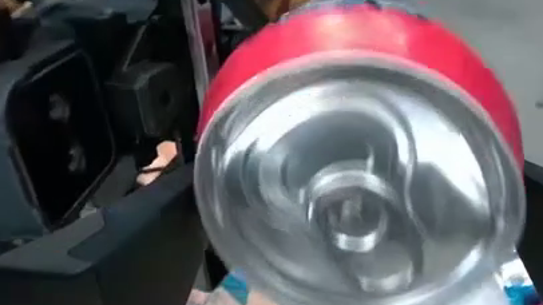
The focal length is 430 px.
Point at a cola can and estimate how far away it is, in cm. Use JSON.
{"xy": [359, 187], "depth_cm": 8.0}
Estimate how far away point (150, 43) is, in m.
0.151
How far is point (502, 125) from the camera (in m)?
0.078
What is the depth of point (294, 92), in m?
0.077
